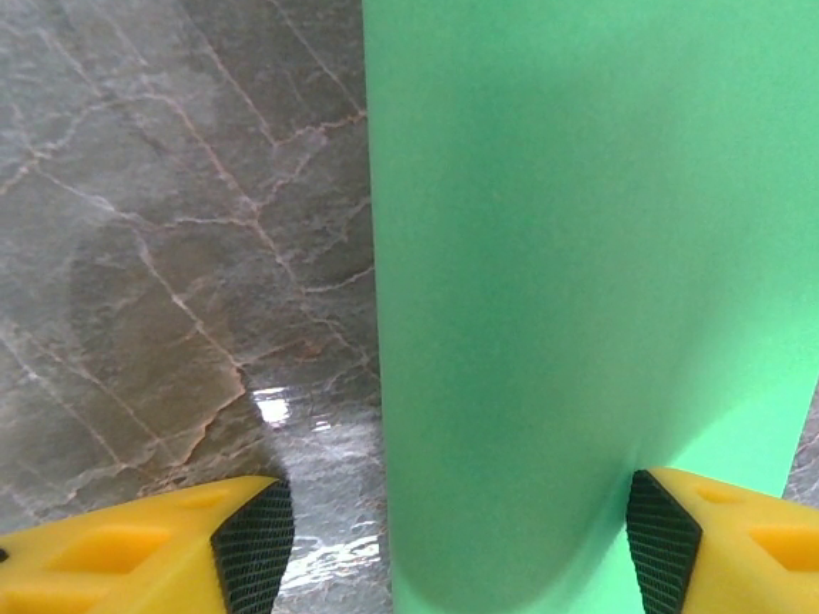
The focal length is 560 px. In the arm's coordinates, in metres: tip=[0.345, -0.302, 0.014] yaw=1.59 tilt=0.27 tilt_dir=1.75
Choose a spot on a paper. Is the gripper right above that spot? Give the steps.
Paper: at (598, 227)
Spot straight below the gripper: (455, 491)
Gap right in the image ≈ 0.023 m
Gap up in the image ≈ 0.044 m
Image right, in the arm's axes = (cos(yaw), sin(yaw)) = (cos(1.59), sin(1.59)) = (-0.019, 1.000)
Image up, in the arm's axes = (-sin(yaw), cos(yaw)) = (-1.000, -0.019)
Move = gap right * image right + gap up * image up = 0.023 * (-0.019, 1.000) + 0.044 * (-1.000, -0.019) = (-0.044, 0.022) m
Goal = tip + move = (0.345, -0.302) + (-0.044, 0.022) = (0.301, -0.280) m
Distance to move = sqrt((-0.044)^2 + 0.022^2) = 0.049 m
Lined up (within 0.02 m)? 0.049 >= 0.02, so no
